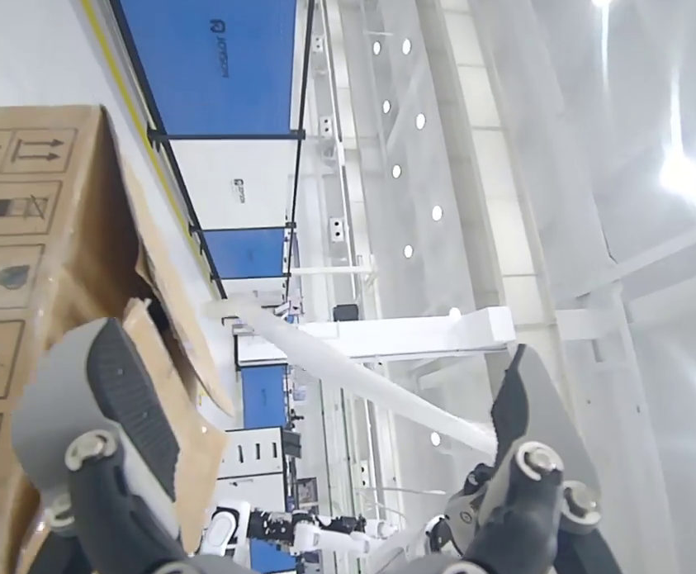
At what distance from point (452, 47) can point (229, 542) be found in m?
10.253

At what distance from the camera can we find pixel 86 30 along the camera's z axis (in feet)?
6.243

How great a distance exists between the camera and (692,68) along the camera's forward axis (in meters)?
4.077

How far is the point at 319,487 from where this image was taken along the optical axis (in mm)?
8878

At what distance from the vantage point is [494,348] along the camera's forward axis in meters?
7.606

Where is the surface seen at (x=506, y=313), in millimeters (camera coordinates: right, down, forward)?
(2985, 509, 7617)

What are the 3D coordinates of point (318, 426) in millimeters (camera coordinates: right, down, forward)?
(-704, 3388, 9295)

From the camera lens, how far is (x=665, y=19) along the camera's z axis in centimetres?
428.7

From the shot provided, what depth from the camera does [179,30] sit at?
2247 mm

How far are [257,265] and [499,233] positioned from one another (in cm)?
512.5

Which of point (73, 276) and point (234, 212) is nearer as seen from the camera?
point (73, 276)

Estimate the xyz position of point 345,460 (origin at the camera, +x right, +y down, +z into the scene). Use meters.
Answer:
(-0.039, 4.159, 9.110)

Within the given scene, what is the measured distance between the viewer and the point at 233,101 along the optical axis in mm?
2752

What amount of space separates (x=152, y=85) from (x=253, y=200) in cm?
141.5

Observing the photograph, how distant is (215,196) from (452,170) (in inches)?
279.02

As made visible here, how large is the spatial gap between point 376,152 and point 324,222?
241.0cm

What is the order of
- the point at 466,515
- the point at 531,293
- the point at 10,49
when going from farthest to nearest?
the point at 531,293 > the point at 10,49 > the point at 466,515

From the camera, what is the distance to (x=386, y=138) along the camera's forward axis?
9.964 metres

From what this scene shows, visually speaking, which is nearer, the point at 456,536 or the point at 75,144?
the point at 75,144

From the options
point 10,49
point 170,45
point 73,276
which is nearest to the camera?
point 73,276

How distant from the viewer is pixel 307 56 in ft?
8.259

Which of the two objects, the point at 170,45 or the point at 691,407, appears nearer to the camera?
the point at 170,45

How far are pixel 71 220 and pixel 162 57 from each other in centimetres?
277.8
